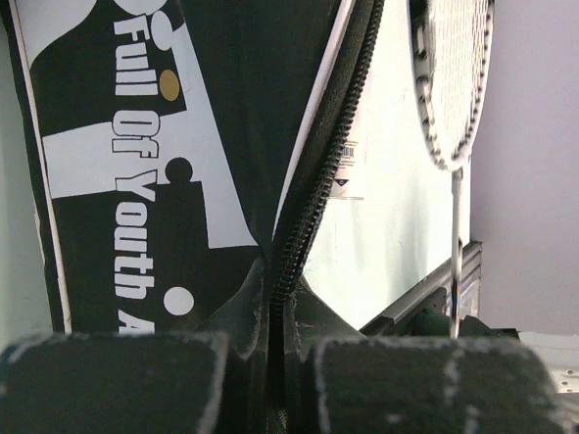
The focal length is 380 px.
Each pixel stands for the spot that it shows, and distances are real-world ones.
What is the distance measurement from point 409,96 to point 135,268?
441 mm

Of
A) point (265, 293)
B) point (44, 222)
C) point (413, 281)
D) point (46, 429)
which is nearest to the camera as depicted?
point (46, 429)

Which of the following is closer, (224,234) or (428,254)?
(224,234)

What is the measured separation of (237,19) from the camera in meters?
0.13

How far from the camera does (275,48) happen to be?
0.409 feet

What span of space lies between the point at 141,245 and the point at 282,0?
11.5 cm

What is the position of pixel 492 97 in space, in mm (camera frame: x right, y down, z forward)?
(369, -218, 707)

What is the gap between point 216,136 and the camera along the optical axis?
0.15 meters

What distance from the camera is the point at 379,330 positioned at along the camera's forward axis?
50.0 centimetres

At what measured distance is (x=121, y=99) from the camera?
0.17 m

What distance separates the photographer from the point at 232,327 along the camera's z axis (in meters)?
0.08

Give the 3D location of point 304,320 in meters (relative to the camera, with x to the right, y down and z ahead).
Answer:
(0.003, 0.023, 0.087)

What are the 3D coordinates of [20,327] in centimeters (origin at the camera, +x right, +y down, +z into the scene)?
(-14.5, 6.0, 20.2)

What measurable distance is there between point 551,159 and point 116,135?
73.8cm

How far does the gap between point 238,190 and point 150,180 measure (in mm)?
45

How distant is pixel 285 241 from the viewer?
0.347 ft

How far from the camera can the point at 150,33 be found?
0.16 m

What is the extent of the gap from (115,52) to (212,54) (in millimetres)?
51

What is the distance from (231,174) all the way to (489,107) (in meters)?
0.71

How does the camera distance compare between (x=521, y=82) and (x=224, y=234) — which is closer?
(x=224, y=234)

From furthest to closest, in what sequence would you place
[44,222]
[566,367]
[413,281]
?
1. [413,281]
2. [566,367]
3. [44,222]

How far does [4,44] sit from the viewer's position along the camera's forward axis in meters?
0.19

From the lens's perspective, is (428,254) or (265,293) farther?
(428,254)
